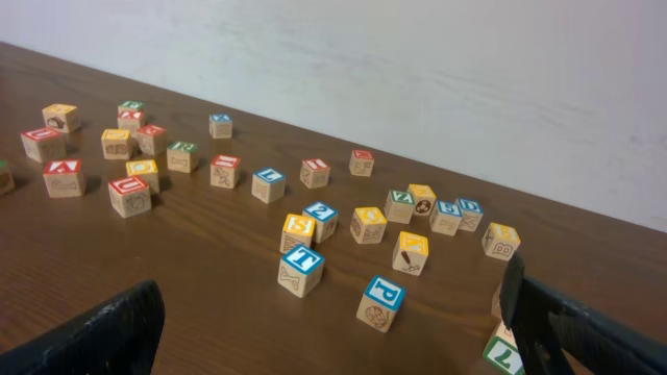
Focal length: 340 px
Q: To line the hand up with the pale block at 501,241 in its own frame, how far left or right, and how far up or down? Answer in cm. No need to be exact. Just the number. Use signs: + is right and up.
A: 20, -16
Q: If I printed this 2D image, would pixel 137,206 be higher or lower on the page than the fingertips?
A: higher
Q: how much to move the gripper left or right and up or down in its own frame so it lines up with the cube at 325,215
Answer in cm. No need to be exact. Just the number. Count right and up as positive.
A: -1, -11
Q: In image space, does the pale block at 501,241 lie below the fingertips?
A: no
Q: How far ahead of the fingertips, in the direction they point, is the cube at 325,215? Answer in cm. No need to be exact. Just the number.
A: 25
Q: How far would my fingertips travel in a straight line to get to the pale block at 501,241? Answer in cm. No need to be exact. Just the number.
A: 37
